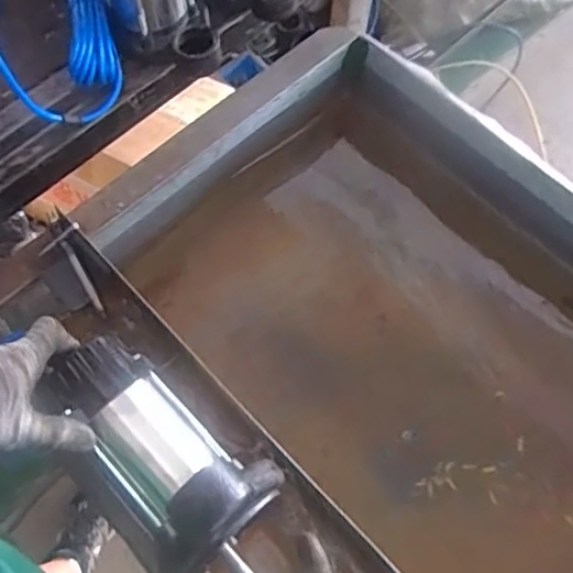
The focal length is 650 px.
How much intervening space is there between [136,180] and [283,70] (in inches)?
8.59

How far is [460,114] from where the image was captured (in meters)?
0.77

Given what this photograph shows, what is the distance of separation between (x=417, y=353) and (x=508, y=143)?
269mm

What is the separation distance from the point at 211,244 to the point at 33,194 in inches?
8.94

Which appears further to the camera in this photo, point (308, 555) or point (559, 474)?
point (559, 474)

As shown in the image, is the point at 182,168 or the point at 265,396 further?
the point at 265,396

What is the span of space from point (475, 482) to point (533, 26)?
143.8 cm

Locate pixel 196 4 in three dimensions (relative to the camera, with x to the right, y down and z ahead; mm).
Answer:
(-110, -337, 772)

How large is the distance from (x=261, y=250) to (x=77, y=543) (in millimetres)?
705

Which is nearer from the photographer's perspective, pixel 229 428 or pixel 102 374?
pixel 102 374

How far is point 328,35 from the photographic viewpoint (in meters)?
0.79

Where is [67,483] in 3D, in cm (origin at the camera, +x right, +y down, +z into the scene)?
(-43.7, 39.1, 125.1)

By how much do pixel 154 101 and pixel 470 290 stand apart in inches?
17.95

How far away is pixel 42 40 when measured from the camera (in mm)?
798

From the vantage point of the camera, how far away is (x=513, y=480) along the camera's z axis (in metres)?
0.78

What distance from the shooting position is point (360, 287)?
0.85 meters

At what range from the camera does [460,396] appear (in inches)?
32.02

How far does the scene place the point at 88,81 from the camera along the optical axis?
755 mm

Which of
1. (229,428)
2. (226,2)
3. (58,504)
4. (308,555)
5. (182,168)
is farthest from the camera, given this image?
(58,504)

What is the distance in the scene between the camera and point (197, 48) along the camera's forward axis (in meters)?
0.76

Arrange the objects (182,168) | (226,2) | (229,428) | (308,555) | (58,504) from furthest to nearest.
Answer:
(58,504)
(226,2)
(182,168)
(229,428)
(308,555)

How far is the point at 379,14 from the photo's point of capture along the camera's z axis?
170.5 centimetres

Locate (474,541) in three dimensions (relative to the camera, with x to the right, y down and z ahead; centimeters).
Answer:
(21.1, 29.2, 76.9)
